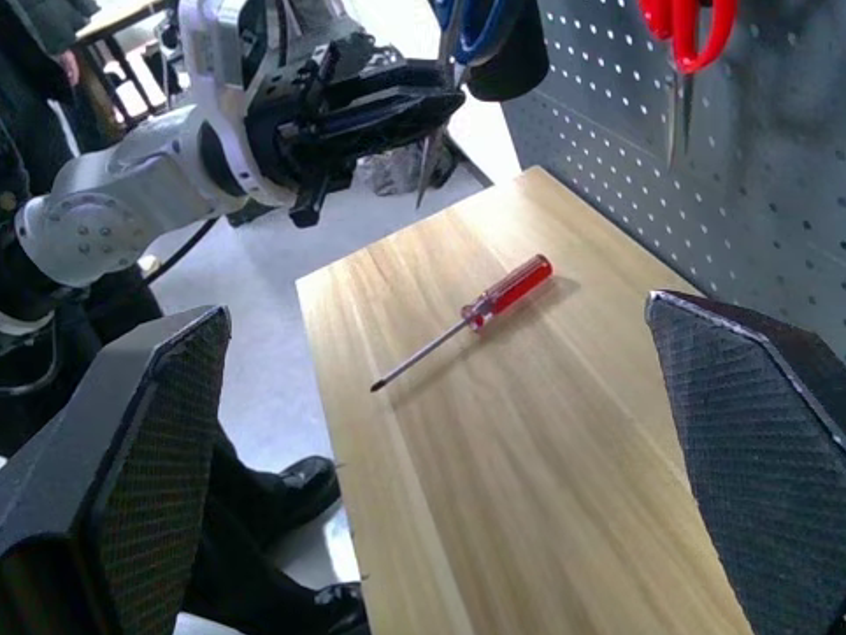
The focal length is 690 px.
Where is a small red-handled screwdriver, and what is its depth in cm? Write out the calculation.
Pixel: (467, 318)
Opposite edges: (375, 390), (548, 261)
Apparent size = sqrt((548 - 375)^2 + (390 - 261)^2) = 216 px
True size: about 17.5 cm
Depth = focal length * true size / apparent size = 690 * 17.5 / 216 = 55.9 cm
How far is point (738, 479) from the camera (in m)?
0.08
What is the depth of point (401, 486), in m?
0.47
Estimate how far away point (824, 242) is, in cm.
33.4
